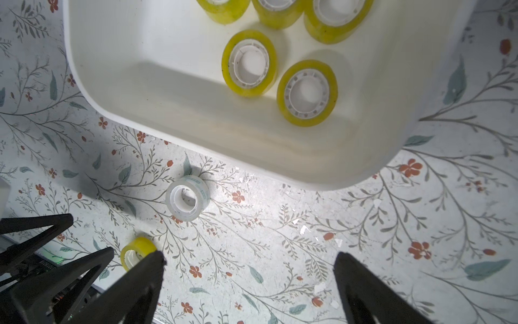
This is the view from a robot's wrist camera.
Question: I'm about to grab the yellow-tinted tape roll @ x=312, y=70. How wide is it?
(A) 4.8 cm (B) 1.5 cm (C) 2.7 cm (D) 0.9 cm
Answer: A

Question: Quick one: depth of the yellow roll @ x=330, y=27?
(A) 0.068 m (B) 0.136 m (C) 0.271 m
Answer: B

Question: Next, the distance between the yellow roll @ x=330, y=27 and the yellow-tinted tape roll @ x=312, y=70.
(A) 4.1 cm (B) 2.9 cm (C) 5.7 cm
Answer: B

